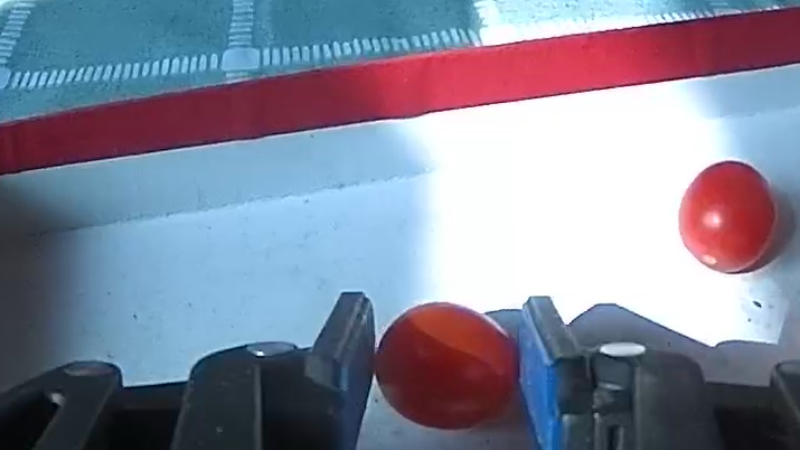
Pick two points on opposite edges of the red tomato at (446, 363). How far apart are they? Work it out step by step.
True span ~ 2.4 cm
Edges: (446, 302), (446, 429)
Apparent span = 429 - 302 = 127 px
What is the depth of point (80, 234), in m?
0.203
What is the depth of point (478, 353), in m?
0.144
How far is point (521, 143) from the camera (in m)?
0.228
